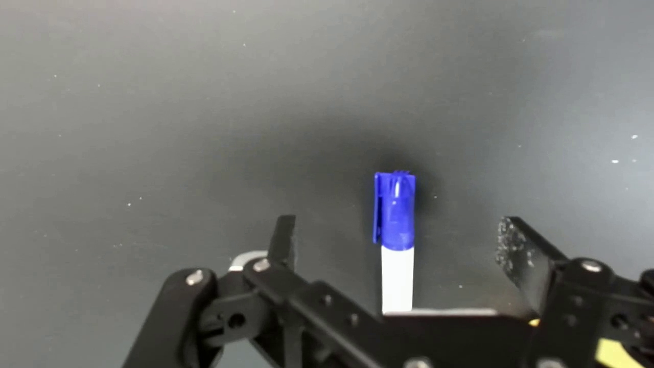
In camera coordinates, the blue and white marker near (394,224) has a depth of 7 in.
